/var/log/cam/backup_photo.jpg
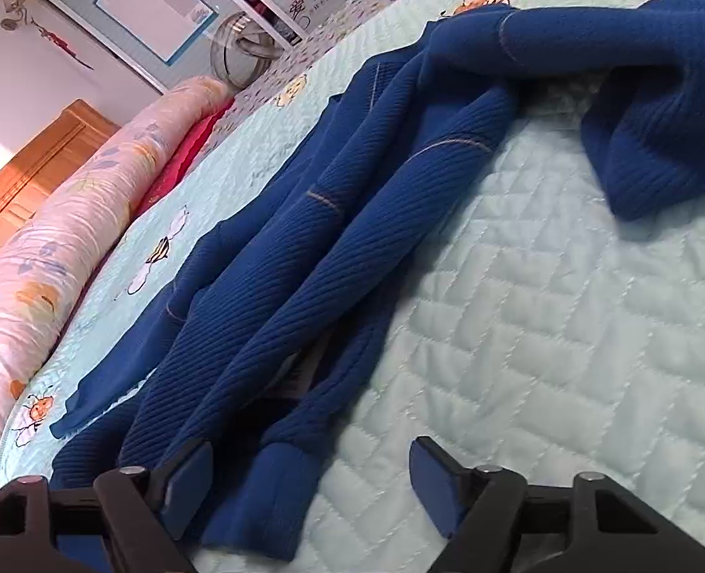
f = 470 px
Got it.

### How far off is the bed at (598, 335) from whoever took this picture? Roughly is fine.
I'd say 128 millimeters.

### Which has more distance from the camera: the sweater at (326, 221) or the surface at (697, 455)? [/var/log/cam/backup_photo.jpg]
The sweater at (326, 221).

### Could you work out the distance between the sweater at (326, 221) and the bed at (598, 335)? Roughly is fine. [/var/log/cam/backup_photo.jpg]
Somewhere around 136 millimeters.

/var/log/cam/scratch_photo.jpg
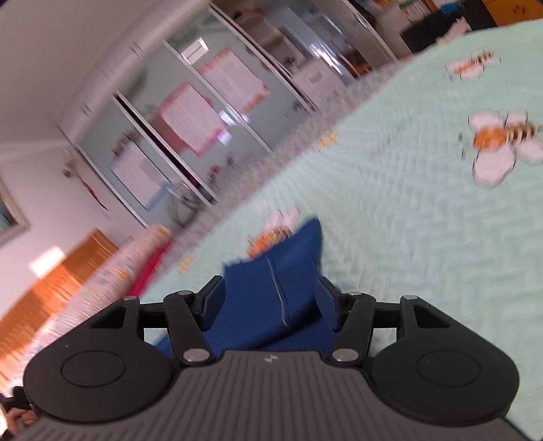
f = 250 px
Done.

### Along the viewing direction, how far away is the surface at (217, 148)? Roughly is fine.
2272 millimeters from the camera.

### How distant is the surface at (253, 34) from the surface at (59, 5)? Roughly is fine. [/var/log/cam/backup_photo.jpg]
Approximately 1168 millimeters.

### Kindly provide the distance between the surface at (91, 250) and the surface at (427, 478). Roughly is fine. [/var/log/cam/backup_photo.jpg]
roughly 977 millimeters

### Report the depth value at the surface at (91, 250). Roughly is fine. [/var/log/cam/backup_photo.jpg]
The depth is 892 millimeters.

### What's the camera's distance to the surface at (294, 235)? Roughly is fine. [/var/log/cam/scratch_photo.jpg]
Looks like 341 millimeters.

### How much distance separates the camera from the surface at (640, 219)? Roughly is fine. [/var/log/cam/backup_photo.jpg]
139 millimeters.

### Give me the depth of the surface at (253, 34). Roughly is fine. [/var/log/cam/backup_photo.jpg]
I'd say 2167 millimeters.

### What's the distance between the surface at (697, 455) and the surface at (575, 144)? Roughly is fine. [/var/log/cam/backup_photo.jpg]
It comes to 143 millimeters.

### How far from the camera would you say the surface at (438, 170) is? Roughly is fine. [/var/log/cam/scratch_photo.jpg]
Approximately 223 millimeters.

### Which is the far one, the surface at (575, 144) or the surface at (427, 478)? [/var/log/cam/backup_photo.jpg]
The more distant is the surface at (575, 144).

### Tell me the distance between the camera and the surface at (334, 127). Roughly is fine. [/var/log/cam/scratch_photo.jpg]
Depth: 749 millimeters.

